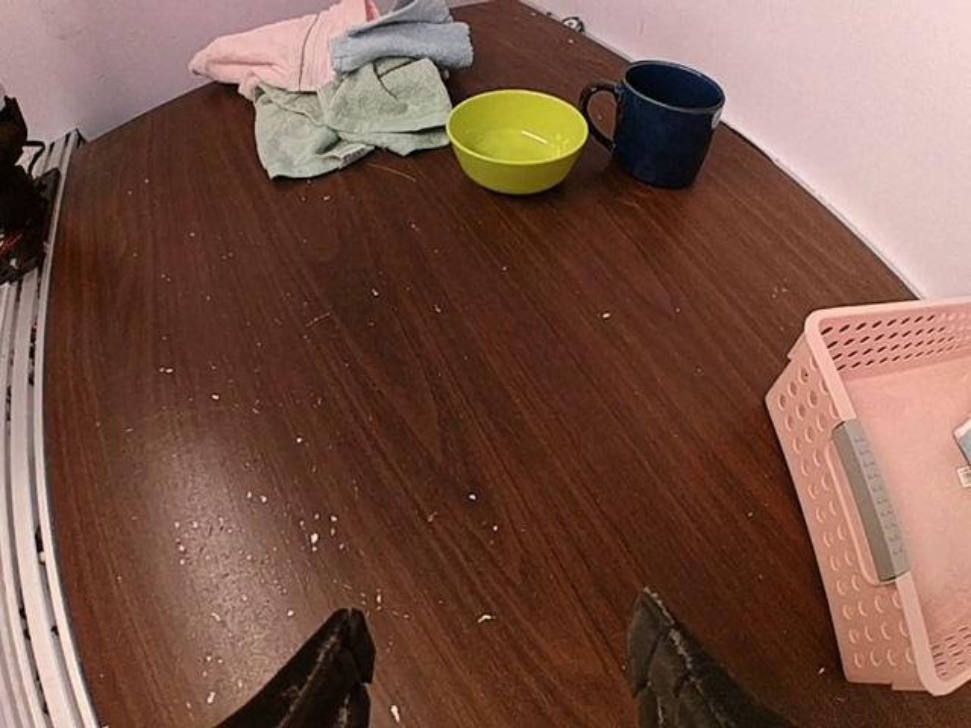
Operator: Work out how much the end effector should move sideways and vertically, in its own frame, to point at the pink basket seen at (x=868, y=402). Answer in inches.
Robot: The sideways and vertical offset from the gripper's axis to the pink basket seen at (x=868, y=402) is 10.3in to the right and 2.3in down.
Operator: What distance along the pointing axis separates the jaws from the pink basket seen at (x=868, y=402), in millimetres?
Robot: Roughly 198mm.
